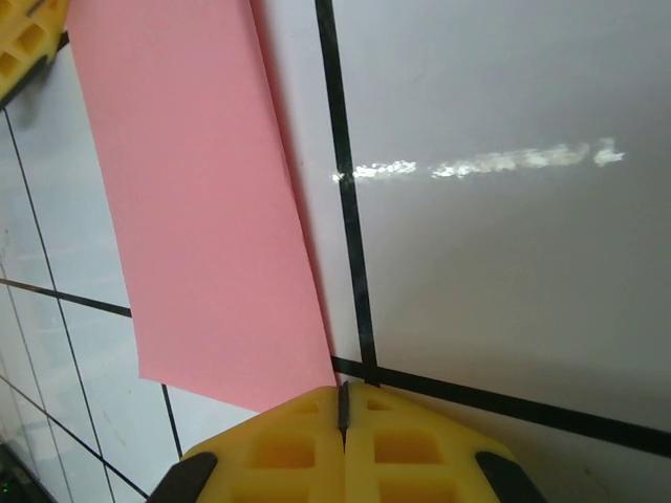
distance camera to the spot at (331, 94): 8 cm
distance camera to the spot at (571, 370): 6 cm
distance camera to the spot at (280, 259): 9 cm
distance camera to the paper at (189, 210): 11 cm
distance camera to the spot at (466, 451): 6 cm
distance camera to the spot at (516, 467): 6 cm
